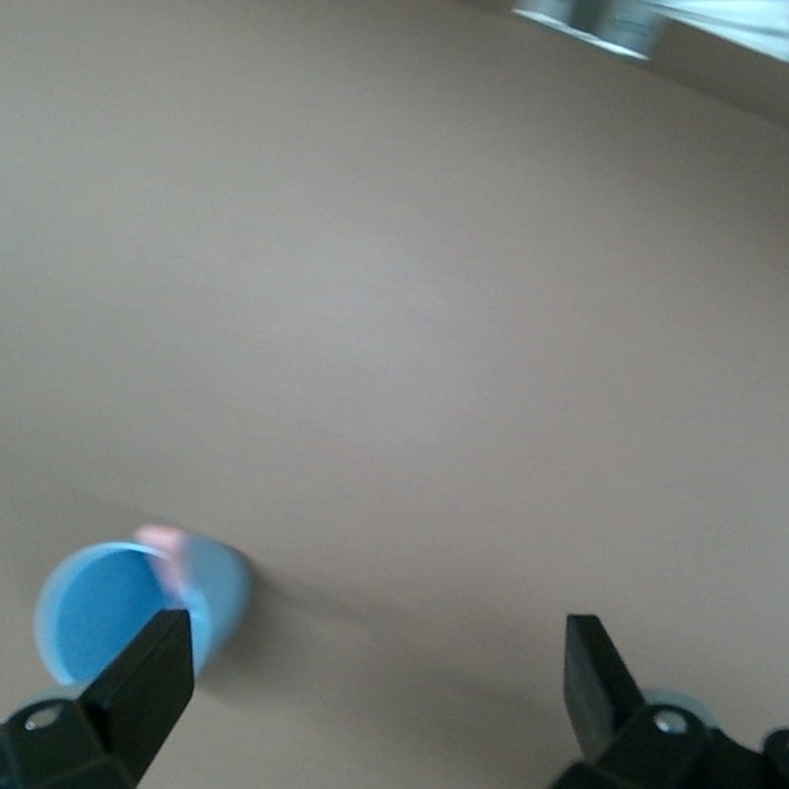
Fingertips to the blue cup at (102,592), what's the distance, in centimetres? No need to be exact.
About 25cm.
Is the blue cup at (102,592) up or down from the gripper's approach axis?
Down.
